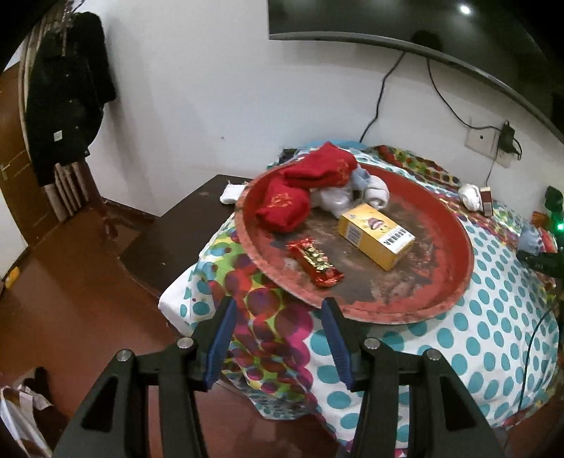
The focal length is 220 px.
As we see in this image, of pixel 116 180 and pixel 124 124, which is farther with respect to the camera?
pixel 116 180

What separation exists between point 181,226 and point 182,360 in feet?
1.715

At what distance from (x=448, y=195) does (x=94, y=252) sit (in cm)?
182.7

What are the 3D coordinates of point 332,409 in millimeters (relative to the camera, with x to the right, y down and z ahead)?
(54, 164, 162)

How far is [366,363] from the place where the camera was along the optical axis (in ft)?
0.217

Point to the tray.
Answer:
(356, 306)

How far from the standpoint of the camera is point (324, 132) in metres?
0.519

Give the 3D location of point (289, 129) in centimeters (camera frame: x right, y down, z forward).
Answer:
(3.0, -32.4, 55.5)

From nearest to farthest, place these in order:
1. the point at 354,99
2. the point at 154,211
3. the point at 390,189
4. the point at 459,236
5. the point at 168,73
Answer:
the point at 459,236 < the point at 390,189 < the point at 354,99 < the point at 168,73 < the point at 154,211

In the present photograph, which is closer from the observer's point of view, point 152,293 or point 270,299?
point 270,299

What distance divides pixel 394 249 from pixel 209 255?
20.9cm

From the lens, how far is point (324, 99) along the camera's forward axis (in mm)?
459

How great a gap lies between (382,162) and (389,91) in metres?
0.188

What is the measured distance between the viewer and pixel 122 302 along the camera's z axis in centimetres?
84.0

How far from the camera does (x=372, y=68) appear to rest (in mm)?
352

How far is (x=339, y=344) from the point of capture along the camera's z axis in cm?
7.9

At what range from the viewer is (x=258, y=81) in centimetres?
48.6

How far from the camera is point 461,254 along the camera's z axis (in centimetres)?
20.9
